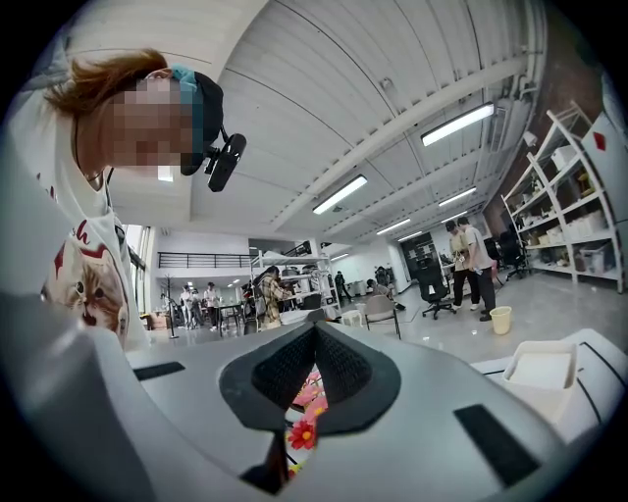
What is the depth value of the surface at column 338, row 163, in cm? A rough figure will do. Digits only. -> 220
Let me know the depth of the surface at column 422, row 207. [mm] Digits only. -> 4518
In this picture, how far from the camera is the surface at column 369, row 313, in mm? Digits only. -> 2129
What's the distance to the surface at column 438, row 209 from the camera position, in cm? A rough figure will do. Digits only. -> 436
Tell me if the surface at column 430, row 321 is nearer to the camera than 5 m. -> yep
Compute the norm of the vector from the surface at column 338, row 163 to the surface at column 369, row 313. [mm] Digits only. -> 2455
